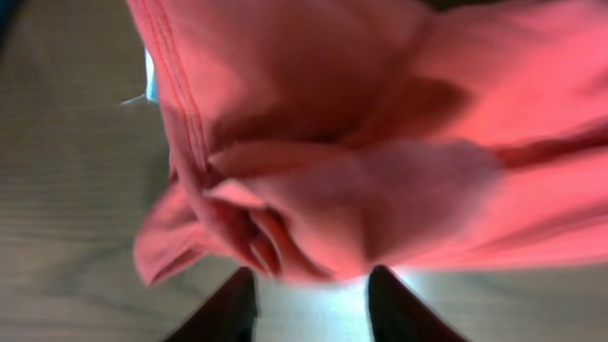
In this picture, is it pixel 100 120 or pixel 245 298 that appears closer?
pixel 245 298

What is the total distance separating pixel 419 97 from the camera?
17.0cm

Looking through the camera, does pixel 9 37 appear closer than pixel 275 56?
No

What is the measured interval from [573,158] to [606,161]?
16 millimetres

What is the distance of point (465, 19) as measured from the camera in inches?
6.11

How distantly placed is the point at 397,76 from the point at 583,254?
0.545 ft

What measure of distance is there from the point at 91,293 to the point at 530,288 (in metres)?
0.319

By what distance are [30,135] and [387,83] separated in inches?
8.86

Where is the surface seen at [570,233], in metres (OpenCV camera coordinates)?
(0.160, 0.038, 0.191)

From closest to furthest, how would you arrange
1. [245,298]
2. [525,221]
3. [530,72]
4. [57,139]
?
[245,298], [530,72], [525,221], [57,139]

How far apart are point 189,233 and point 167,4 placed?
0.130m

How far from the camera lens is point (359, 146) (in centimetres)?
17.9

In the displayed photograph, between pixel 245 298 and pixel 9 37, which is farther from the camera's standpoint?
pixel 9 37

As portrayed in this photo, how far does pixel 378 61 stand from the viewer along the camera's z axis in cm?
17.1

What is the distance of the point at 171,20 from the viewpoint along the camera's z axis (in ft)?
0.544

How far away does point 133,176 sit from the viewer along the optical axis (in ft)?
0.714

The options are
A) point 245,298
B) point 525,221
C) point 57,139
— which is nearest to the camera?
point 245,298

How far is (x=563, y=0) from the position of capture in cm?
14.4

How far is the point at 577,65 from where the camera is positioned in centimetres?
15.4

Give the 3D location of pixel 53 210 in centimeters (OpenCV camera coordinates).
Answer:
(-17.5, 2.8, 23.3)

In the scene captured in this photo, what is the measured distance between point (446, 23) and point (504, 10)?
0.086 feet

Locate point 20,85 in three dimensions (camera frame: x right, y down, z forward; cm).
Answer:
(-17.3, -5.2, 20.3)

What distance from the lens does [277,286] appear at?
0.237 metres
